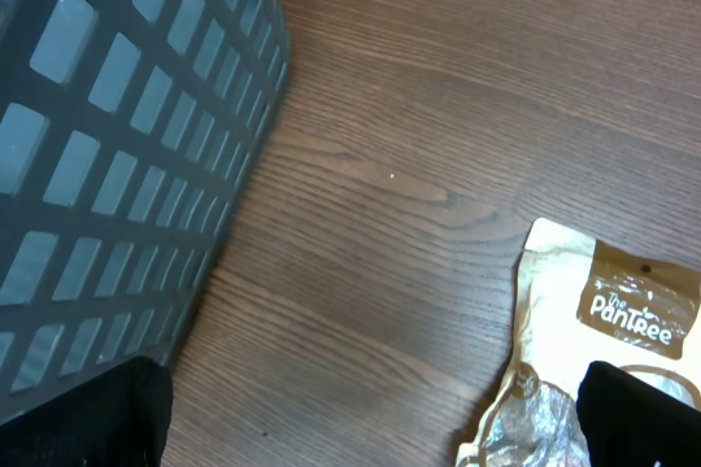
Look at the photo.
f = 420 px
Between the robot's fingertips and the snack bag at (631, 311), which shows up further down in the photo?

the robot's fingertips

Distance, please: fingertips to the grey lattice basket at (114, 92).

around 0.137 metres

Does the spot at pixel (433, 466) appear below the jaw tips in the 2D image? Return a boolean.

true

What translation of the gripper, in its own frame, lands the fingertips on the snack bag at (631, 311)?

0.174 metres to the right, 0.094 metres down, 0.152 metres forward

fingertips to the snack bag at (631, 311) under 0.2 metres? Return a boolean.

false

